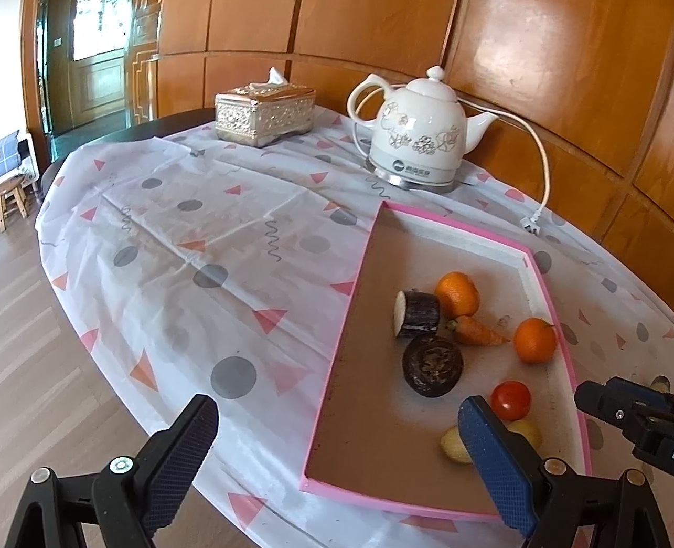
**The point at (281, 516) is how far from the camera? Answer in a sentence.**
It's roughly 0.148 meters from the lens.

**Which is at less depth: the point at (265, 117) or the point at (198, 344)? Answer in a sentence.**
The point at (198, 344) is the nearer one.

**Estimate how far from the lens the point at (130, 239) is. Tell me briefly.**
About 0.288 meters from the camera.

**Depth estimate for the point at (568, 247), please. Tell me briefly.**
Estimated at 0.444 meters.

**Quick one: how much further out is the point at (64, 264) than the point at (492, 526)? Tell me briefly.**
By about 0.128 meters.

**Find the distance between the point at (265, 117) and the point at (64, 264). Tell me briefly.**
Approximately 0.397 meters.

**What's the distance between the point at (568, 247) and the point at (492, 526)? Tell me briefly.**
roughly 0.476 meters

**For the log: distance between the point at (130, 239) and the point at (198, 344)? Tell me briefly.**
Roughly 0.167 meters in a straight line.

